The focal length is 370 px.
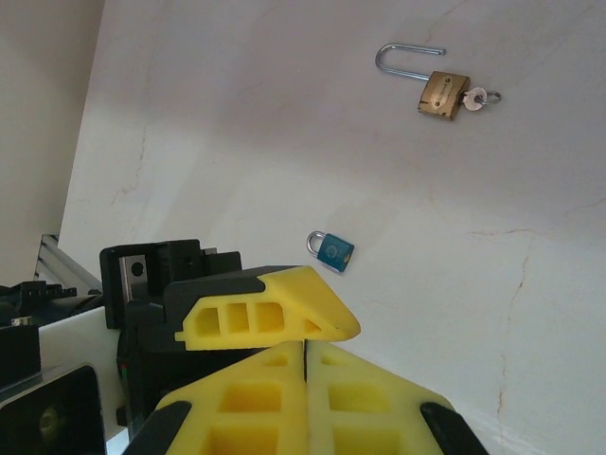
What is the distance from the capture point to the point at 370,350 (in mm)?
292

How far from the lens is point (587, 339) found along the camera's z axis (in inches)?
8.42

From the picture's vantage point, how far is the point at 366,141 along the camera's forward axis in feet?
0.998

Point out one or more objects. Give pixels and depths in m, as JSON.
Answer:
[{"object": "padlock", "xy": [444, 92], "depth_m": 0.257}]

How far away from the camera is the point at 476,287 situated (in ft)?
0.819

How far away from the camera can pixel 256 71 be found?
1.254ft

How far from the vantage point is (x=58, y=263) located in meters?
0.627

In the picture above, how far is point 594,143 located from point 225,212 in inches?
12.26

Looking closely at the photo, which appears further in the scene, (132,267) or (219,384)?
(132,267)

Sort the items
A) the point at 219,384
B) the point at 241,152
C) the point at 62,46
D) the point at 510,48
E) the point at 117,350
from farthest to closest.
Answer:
the point at 62,46
the point at 241,152
the point at 510,48
the point at 117,350
the point at 219,384

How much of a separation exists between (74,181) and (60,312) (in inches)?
19.14

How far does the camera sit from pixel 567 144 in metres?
0.225

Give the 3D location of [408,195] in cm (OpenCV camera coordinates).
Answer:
(8.1, -2.4, 28.1)

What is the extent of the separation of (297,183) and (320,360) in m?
0.272

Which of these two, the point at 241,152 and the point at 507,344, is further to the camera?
the point at 241,152

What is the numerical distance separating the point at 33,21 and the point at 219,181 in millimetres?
439

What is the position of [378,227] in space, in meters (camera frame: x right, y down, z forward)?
(0.061, 0.000, 0.294)

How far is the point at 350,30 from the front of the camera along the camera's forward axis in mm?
319
